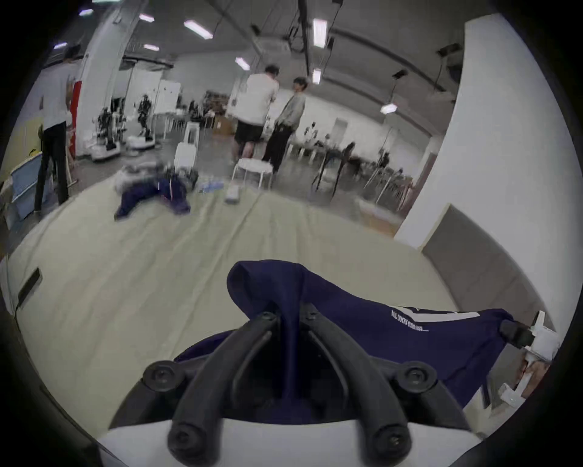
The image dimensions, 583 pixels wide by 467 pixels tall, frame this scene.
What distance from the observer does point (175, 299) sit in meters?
0.305

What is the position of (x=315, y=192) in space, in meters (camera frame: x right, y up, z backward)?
(0.409, 0.703, -2.872)

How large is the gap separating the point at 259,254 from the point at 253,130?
2409 millimetres

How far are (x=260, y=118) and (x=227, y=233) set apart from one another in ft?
7.558

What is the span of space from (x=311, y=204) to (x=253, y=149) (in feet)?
4.117

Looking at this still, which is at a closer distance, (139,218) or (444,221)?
(139,218)

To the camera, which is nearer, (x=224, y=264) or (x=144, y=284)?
(x=144, y=284)

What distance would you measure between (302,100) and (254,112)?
0.795m

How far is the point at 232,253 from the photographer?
47.1cm

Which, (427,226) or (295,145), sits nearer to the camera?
(427,226)

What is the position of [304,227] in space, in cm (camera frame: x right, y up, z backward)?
(5.0, 2.6, -71.3)

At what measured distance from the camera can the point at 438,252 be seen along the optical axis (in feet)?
2.708

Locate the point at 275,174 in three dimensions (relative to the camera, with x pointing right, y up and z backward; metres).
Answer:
(-0.297, 1.062, -2.959)

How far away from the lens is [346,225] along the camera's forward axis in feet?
2.904

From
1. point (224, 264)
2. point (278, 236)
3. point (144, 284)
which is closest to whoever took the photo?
point (144, 284)

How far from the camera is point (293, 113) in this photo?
2.223 m

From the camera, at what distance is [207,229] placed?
1.692 feet

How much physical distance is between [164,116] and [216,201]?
462.0cm

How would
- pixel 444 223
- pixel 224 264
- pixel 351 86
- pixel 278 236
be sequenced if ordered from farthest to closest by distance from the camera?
1. pixel 351 86
2. pixel 444 223
3. pixel 278 236
4. pixel 224 264

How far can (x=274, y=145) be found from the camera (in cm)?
261.8

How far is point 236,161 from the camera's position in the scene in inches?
104.45

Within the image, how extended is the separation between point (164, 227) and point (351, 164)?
711.4 centimetres

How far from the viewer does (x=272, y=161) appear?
278.1 centimetres
